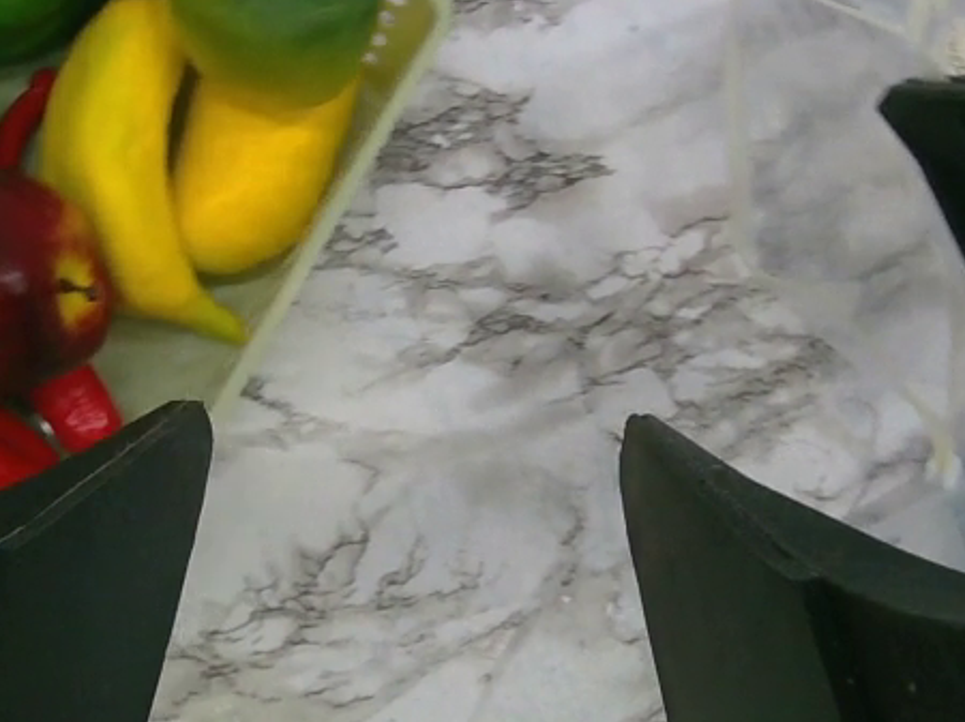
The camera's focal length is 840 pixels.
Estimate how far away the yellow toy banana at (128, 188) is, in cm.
30.4
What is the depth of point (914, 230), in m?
0.486
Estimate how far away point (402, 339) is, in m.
0.383
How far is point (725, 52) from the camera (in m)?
0.461
